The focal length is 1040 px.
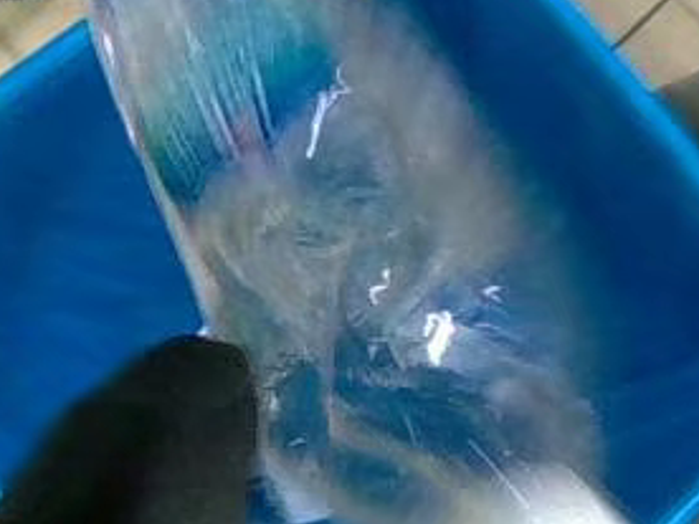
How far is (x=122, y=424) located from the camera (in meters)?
0.081

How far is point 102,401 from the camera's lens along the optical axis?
8.5 cm

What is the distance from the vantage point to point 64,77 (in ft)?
1.336

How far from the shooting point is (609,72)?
38.5 centimetres

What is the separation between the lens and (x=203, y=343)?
0.319 feet

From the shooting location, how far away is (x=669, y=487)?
0.386 m
